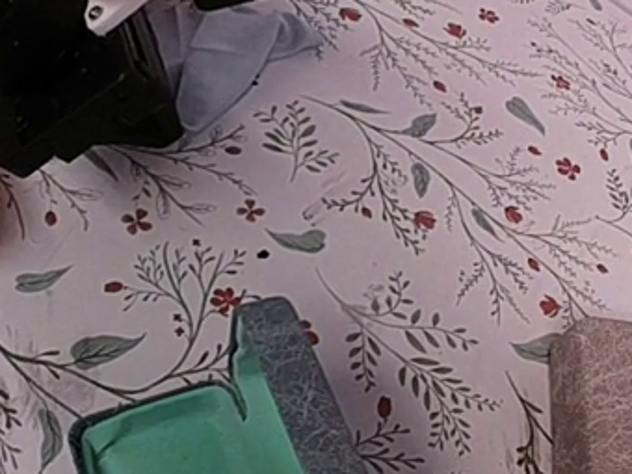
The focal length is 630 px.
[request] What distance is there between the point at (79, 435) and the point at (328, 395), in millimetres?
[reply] ~110 mm
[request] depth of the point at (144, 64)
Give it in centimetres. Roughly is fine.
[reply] ~22 cm
